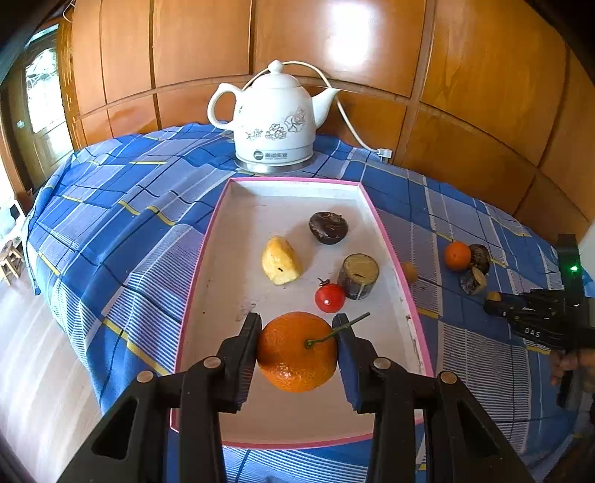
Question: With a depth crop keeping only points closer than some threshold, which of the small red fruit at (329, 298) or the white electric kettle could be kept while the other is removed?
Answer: the small red fruit

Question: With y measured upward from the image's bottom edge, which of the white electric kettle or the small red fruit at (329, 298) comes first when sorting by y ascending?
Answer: the small red fruit

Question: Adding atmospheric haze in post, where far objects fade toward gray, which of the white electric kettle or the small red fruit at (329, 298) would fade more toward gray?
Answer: the white electric kettle

